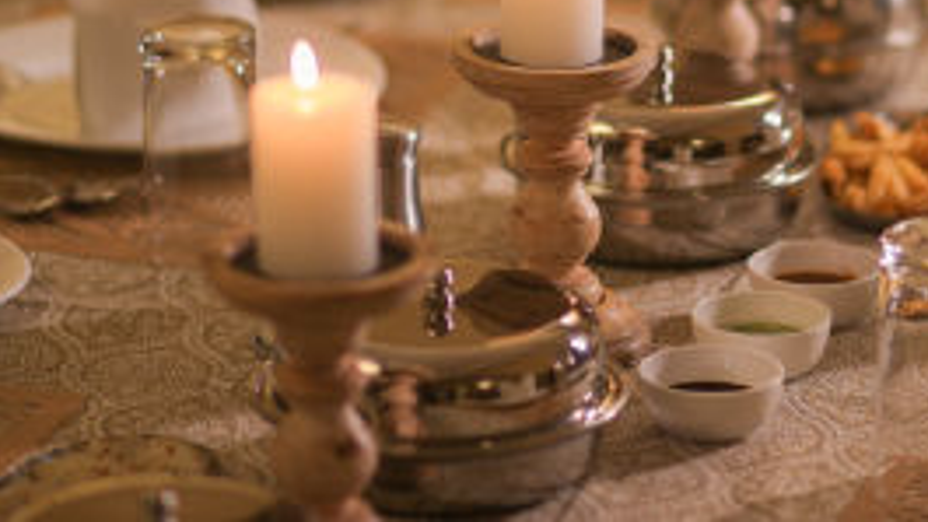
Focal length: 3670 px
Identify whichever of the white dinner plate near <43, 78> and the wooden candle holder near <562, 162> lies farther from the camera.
The white dinner plate.
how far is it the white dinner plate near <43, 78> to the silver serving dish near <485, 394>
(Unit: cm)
Around 65.5 cm.
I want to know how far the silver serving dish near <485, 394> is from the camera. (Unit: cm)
Around 175.0 cm.
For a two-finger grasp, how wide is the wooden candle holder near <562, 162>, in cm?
Around 8.8 cm.
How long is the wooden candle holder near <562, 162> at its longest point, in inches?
Around 6.8 in.
